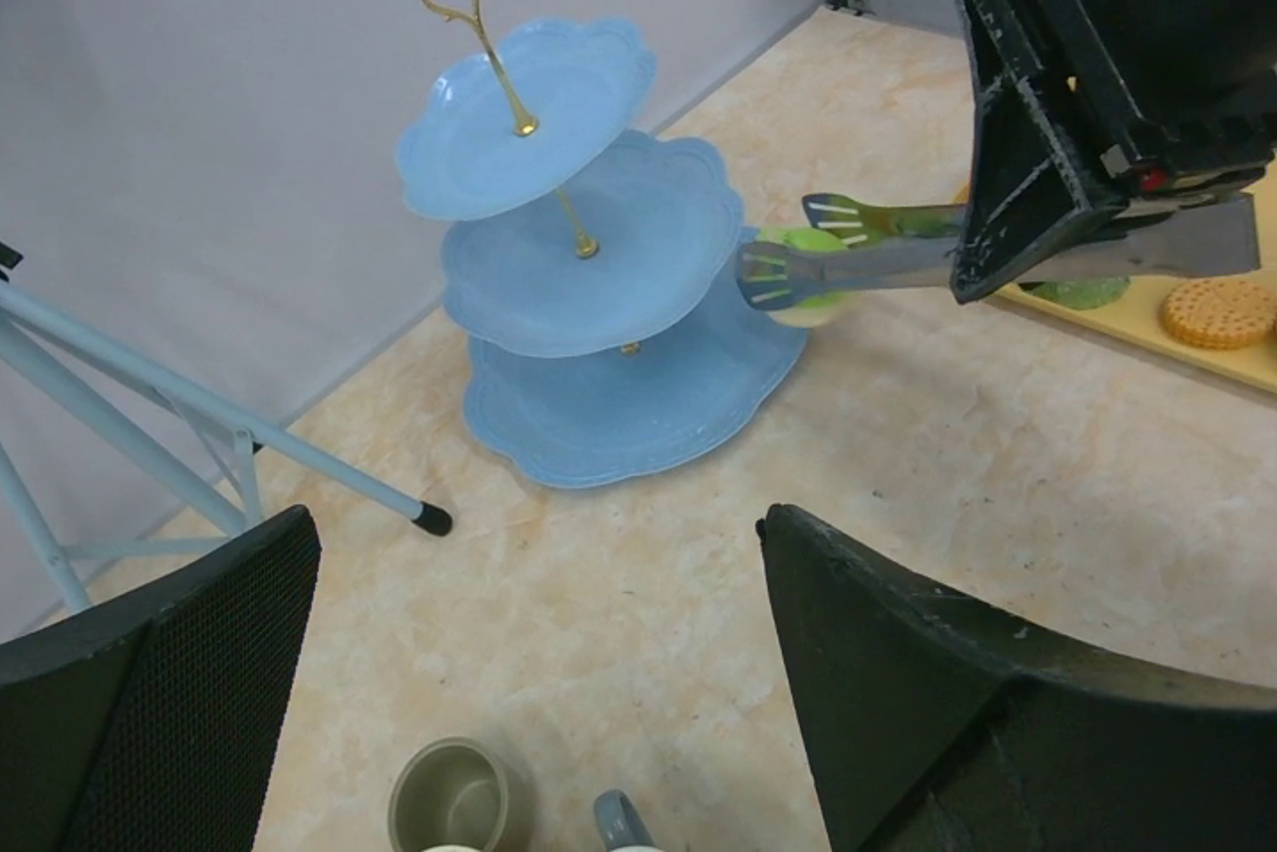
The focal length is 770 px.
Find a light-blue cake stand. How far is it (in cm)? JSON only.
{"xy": [681, 348], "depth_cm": 56.0}
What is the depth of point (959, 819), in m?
0.080
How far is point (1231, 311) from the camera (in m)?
0.417
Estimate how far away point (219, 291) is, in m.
0.628
